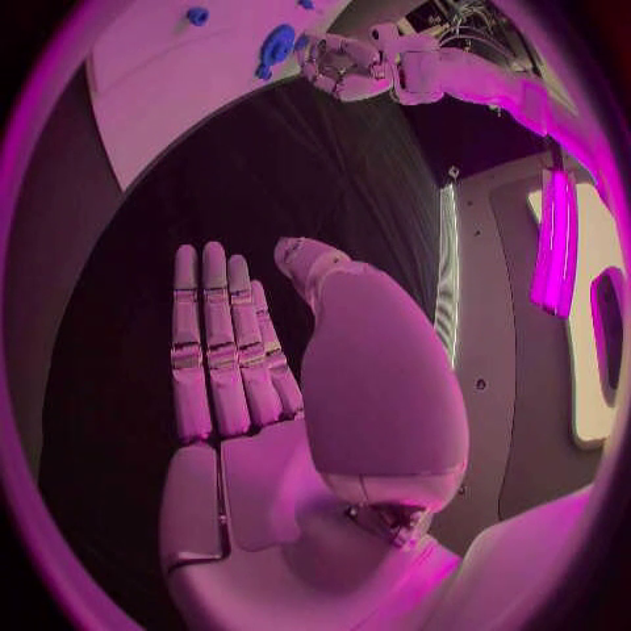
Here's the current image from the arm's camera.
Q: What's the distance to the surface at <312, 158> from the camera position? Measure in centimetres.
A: Estimated at 76.5 centimeters.
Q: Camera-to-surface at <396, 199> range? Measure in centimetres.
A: Its depth is about 115.3 centimeters.
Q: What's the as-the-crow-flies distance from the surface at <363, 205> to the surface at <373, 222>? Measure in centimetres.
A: Best guess: 11.3 centimeters.
